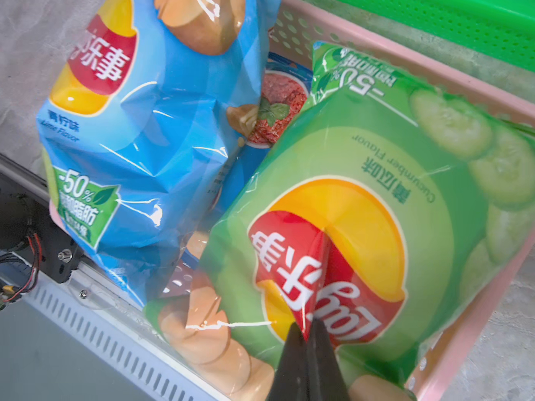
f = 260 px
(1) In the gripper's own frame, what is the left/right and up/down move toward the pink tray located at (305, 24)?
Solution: Left by 0.2 cm / up by 10.3 cm.
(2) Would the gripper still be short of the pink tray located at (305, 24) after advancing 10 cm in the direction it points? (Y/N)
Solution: Y.
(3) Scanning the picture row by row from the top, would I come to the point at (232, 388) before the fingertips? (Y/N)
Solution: N.
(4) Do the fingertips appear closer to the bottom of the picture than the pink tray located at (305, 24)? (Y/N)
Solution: Y.
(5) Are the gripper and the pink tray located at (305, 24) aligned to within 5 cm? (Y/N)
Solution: N.
